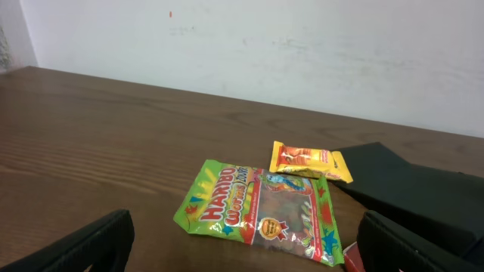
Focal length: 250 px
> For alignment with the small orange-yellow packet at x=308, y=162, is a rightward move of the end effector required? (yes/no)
yes
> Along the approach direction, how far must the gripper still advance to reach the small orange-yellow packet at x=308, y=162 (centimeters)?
25.1 centimeters
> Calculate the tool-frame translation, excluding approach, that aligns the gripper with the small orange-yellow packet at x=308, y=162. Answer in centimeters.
9.9 centimeters right, 13.1 centimeters down
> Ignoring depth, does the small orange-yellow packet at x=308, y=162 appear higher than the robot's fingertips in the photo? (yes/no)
yes
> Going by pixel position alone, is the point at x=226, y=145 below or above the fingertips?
above
